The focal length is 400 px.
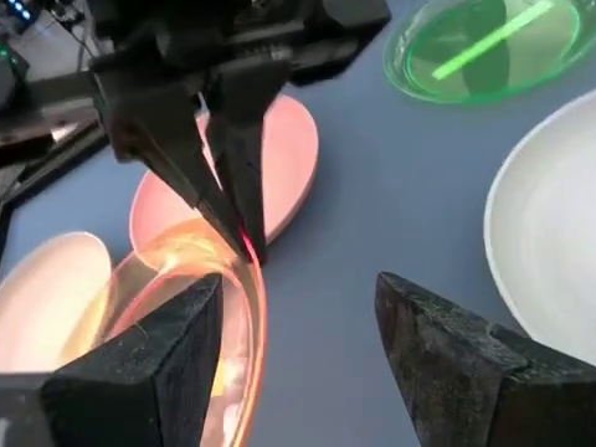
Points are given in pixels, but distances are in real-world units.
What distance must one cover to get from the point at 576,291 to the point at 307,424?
6.22 inches

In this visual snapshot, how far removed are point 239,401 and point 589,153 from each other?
0.764ft

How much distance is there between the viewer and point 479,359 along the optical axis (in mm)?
66

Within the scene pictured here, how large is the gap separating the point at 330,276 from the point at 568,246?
0.135 meters

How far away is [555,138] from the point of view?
0.799 feet

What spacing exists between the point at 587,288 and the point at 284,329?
0.556ft

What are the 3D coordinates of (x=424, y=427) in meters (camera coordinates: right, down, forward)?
(0.026, 0.042, 0.084)

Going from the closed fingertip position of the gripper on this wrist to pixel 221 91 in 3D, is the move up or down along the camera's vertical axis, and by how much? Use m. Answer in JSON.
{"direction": "up", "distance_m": 0.070}

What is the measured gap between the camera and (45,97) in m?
0.136

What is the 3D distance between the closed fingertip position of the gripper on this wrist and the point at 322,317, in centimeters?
16.2

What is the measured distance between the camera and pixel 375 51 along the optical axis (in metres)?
0.392

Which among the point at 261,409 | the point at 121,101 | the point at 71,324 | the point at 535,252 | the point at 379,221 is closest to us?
the point at 121,101

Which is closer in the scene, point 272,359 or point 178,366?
point 178,366

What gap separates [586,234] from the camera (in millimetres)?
220

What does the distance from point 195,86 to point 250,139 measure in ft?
0.098

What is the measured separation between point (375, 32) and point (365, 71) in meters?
0.213

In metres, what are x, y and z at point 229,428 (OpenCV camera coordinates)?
(-0.025, 0.073, 0.139)

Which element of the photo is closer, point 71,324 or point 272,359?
point 272,359

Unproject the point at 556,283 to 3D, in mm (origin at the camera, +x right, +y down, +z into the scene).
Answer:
(131, 31, 213)

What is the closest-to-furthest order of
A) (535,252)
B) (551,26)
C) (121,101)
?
1. (121,101)
2. (535,252)
3. (551,26)

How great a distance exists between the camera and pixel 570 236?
0.732ft

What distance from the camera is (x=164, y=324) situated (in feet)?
0.241

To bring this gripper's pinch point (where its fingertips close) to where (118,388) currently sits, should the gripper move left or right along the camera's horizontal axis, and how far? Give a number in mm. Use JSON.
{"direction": "left", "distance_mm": 23}

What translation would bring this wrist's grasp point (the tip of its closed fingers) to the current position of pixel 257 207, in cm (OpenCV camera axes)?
(-1.8, -2.7, 5.2)

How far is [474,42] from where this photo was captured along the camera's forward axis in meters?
0.338

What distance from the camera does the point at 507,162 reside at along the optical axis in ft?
0.794

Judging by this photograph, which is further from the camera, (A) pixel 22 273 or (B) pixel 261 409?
(A) pixel 22 273
